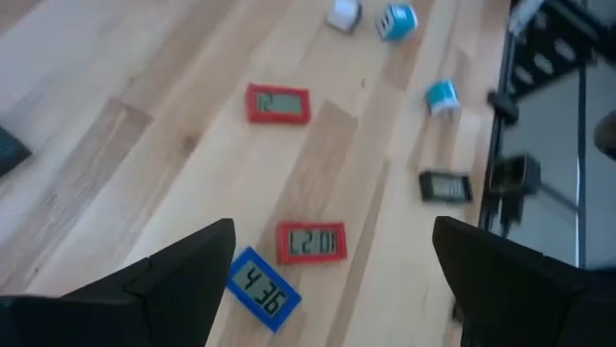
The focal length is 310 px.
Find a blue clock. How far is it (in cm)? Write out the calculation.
Location: (260, 291)
Edge pixels: (244, 306), (277, 273)
Span in the image = √((277 − 244)² + (306 − 273)²) = 47 px
True span ≈ 3.6 cm
Distance = focal length × true span ÷ span in the image = 310 × 3.6 ÷ 47 = 23.7 cm
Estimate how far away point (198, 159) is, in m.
0.282
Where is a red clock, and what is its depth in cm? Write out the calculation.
Location: (312, 242)
Edge pixels: (277, 243), (345, 243)
Span in the image = 345 − 277 = 68 px
True span ≈ 6.4 cm
Distance = focal length × true span ÷ span in the image = 310 × 6.4 ÷ 68 = 29.2 cm
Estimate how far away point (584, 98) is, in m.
2.278
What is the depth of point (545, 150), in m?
1.897
